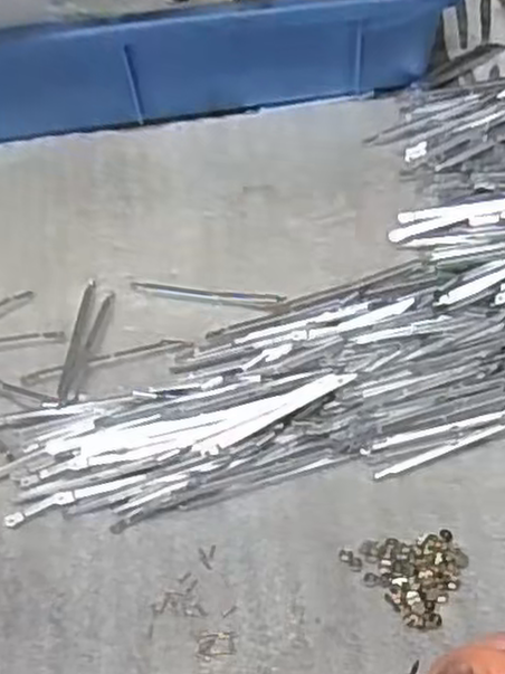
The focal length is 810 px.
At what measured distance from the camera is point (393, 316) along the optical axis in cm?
45.5

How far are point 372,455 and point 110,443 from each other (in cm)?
13.5

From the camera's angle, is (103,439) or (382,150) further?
(382,150)

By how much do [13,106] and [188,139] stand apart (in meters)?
0.111

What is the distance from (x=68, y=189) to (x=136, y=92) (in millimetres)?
75

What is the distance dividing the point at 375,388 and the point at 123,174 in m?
0.241

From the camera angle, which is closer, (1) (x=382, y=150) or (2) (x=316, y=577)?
(2) (x=316, y=577)

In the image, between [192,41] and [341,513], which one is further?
[192,41]

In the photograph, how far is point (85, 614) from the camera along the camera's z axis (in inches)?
14.53

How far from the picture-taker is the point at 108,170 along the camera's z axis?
0.566m

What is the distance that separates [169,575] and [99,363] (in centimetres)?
13.5

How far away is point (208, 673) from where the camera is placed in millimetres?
346

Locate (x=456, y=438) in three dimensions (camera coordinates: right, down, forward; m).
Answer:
(0.106, 0.053, 0.411)

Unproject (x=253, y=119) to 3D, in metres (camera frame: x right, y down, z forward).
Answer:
(0.003, -0.140, 0.589)

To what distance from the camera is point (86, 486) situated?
0.409 m

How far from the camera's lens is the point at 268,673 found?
34.3cm

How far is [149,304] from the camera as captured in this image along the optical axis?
1.622 ft

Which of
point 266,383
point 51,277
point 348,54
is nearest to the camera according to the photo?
point 266,383

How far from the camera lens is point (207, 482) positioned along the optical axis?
0.404 metres

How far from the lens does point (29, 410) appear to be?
44.6 cm

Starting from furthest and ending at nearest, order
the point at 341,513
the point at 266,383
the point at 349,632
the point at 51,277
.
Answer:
the point at 51,277 > the point at 266,383 > the point at 341,513 > the point at 349,632

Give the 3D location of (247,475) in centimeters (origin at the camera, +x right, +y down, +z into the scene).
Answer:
(-0.2, 7.1, 40.7)

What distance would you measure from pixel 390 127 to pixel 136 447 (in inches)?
11.34
